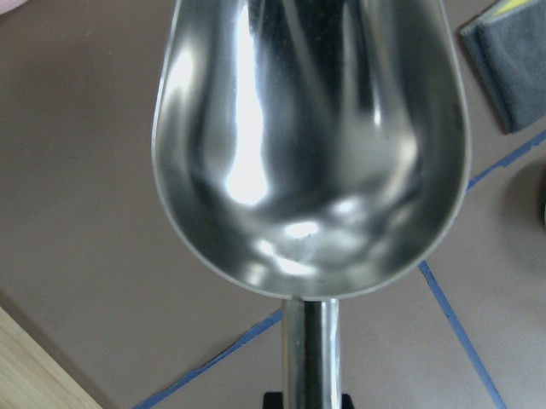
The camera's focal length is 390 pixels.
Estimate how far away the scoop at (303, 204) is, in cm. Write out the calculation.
Real span ≈ 11.5 cm
Opposite edges: (163, 204), (459, 204)
Span in the image = 459 - 163 = 296 px
Depth = focal length · real span / span in the image = 390 · 11.5 / 296 = 15.2 cm
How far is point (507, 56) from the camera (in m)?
0.39
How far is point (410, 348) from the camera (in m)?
0.42
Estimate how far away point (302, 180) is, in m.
0.15
